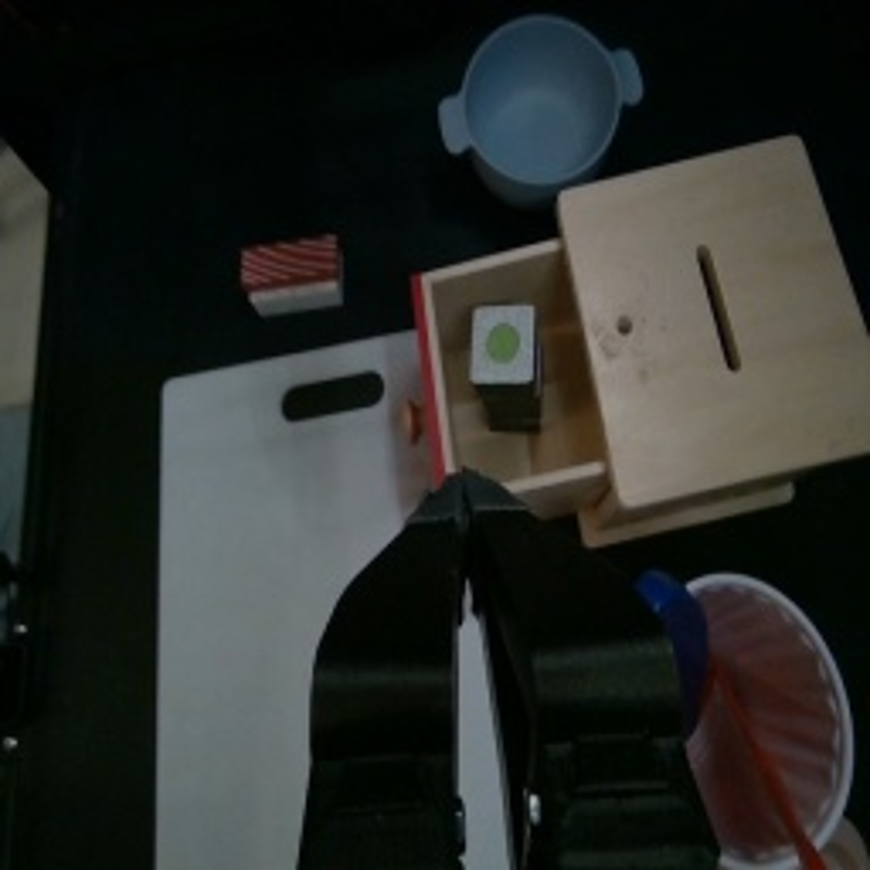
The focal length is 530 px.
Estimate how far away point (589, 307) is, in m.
0.320
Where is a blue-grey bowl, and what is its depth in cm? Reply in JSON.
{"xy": [545, 96], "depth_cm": 48.2}
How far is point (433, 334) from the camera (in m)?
0.339
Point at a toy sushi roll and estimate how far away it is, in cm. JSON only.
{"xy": [504, 351], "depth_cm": 32.8}
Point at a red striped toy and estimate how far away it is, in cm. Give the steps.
Pixel: (293, 263)
Opposite edges: (242, 284), (340, 270)
Span in pixels = sqrt((340 - 242)^2 + (284 - 270)^2) = 99 px
Actual span ≈ 8.1 cm
Depth = focal length * actual span / span in pixels = 530 * 8.1 / 99 = 43.4 cm
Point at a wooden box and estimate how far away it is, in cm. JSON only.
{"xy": [698, 290], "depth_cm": 31.6}
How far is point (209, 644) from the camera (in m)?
0.390
